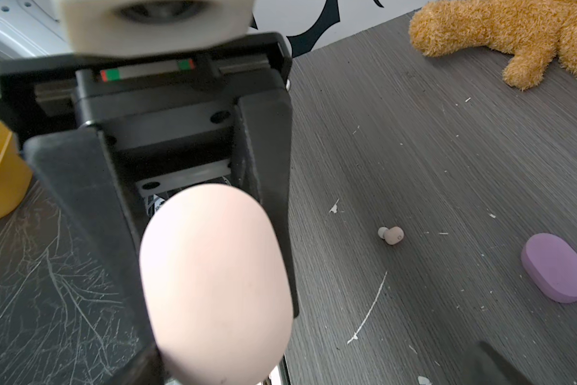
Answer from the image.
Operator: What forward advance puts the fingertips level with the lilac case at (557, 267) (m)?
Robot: Approx. 0.165 m
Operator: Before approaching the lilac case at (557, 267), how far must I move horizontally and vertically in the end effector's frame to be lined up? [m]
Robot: Right: 0.221 m and down: 0.120 m
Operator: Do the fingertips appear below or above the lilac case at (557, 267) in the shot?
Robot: Below
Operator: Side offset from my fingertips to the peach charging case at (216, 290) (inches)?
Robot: Left: 1.1 in
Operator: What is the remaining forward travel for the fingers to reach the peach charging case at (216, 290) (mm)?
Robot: Approx. 9 mm
